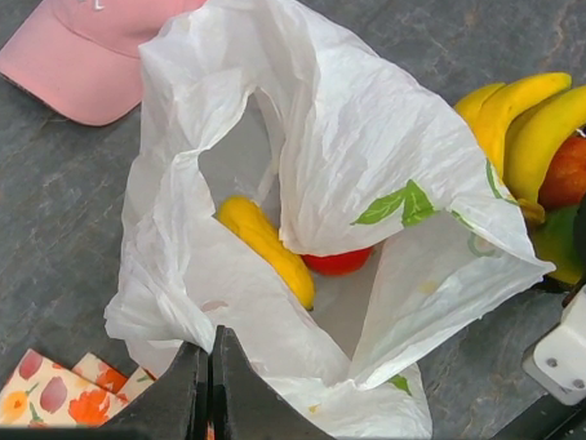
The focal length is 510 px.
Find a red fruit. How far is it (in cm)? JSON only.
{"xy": [337, 265], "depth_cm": 43.6}
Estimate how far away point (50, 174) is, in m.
0.49
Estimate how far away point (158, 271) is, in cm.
14.5
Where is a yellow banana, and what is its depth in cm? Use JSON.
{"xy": [541, 133], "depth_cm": 45.8}
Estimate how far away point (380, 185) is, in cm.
31.1
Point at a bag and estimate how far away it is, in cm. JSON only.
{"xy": [297, 136], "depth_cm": 33.0}
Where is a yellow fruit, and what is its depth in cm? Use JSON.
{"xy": [243, 217], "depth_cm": 42.6}
